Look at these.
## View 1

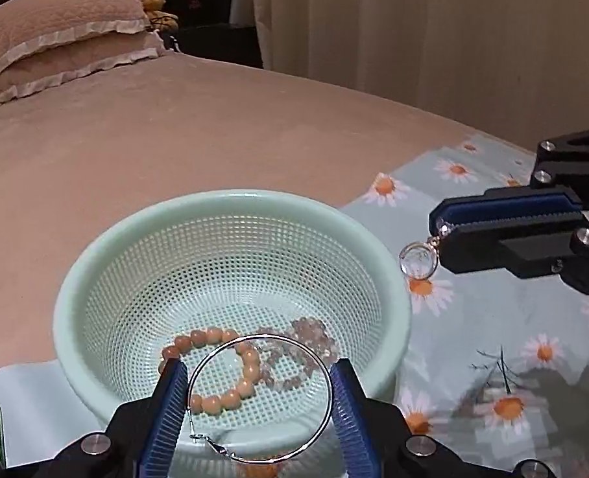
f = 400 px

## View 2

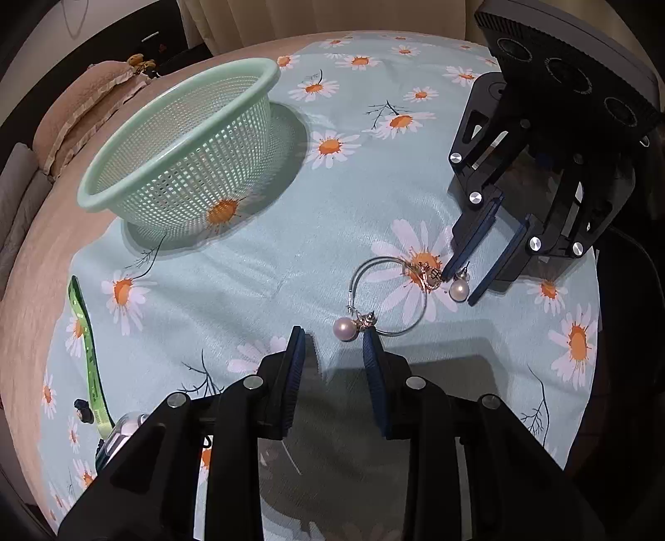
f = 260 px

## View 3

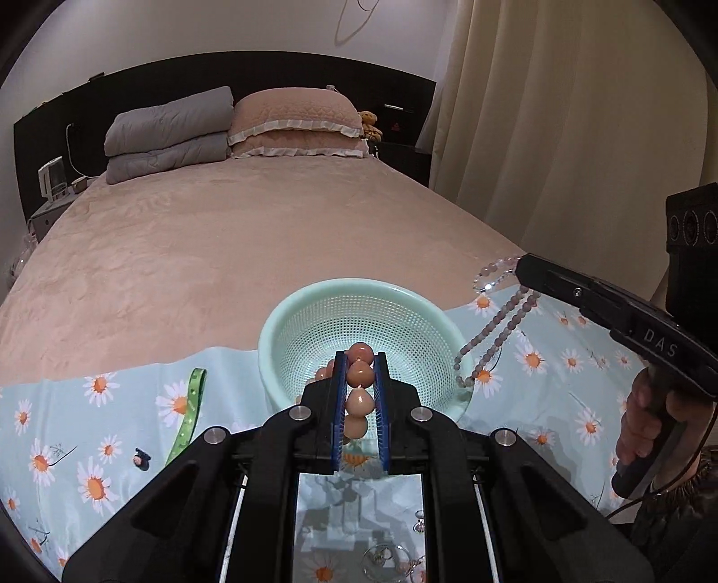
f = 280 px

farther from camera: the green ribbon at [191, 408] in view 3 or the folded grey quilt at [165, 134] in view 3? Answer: folded grey quilt
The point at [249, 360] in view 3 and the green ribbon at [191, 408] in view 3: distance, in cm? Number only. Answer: 9.0
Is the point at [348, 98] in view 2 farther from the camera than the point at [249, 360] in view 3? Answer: no
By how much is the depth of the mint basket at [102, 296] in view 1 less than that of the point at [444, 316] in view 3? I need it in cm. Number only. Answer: 6.3
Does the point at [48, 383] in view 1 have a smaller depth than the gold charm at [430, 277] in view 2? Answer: no
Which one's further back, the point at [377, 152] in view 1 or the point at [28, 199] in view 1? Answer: point at [377, 152] in view 1
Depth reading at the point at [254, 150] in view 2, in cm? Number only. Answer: 17.4
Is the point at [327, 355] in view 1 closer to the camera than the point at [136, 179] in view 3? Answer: yes
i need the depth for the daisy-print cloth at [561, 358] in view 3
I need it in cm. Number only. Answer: 36.2
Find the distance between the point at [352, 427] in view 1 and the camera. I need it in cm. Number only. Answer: 9.2
